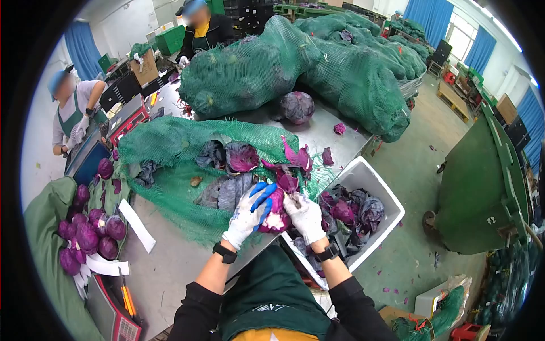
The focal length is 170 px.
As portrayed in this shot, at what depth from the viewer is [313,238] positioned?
0.380 meters

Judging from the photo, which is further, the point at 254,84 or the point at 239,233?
the point at 254,84

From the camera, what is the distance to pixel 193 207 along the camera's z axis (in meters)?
0.468

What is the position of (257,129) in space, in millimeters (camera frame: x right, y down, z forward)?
(-102, -171, 568)

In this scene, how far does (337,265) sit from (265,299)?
10.33 inches

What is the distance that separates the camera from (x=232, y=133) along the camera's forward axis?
545 millimetres

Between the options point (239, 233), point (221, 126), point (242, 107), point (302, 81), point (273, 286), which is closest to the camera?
point (239, 233)

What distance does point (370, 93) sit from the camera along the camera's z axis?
0.583m

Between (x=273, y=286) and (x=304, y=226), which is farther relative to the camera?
(x=273, y=286)

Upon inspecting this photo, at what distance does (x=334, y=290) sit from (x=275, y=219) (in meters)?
0.232

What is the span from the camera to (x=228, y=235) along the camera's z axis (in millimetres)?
367

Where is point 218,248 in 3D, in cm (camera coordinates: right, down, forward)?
(-16.2, 16.0, 36.1)

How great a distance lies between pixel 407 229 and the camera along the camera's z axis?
1367mm

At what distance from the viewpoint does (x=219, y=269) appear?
328 mm

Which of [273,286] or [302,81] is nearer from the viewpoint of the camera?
[273,286]

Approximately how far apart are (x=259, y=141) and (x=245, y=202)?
0.253 meters

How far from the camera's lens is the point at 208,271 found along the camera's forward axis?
320mm

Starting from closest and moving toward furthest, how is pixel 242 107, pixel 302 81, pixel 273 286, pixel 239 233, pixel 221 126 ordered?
pixel 239 233 < pixel 273 286 < pixel 221 126 < pixel 242 107 < pixel 302 81

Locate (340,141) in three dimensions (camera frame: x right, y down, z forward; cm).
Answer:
(21.0, -15.4, 67.3)

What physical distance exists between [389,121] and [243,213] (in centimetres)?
65.7

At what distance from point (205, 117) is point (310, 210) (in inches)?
24.04

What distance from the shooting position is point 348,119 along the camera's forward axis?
0.738 metres

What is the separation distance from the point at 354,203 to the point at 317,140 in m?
0.457
